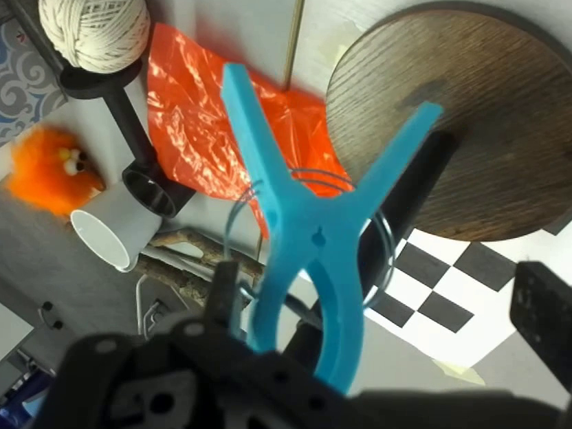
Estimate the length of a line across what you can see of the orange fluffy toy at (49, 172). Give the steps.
True span ≈ 9.9 cm
Endpoints: (15, 196), (81, 150)
Apparent span = √((81 − 15)² + (196 − 150)²) = 80 px
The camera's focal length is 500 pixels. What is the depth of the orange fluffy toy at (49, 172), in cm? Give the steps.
Depth = focal length × true span / apparent span = 500 × 9.9 / 80 = 61.9 cm
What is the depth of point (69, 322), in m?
4.837
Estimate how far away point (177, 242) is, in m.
0.615
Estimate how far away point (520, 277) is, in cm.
15.3
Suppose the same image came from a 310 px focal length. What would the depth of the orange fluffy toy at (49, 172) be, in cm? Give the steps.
Depth = focal length × true span / apparent span = 310 × 9.9 / 80 = 38.4 cm
